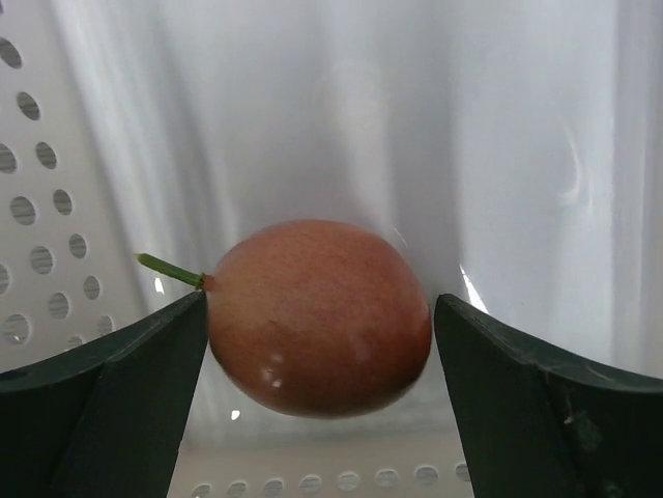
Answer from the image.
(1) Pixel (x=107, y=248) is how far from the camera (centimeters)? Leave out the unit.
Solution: 14.3
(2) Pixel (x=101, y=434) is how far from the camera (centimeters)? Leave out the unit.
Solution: 7.9
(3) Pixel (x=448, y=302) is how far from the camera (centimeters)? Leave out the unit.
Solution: 13.4
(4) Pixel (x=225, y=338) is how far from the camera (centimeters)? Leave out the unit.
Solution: 12.0
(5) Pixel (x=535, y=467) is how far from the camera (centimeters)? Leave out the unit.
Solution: 7.8
